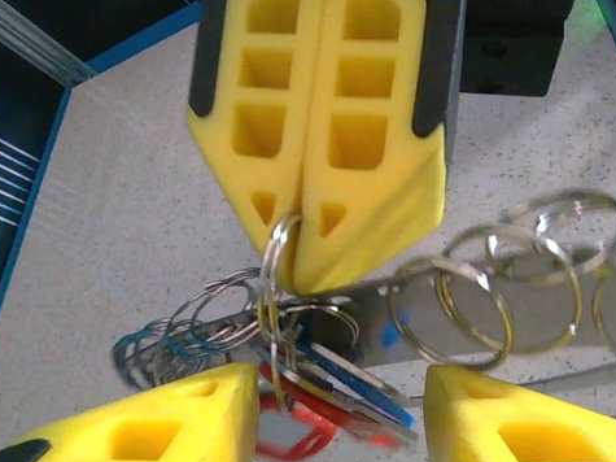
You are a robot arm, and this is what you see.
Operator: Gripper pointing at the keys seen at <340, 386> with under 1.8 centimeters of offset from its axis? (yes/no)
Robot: Yes
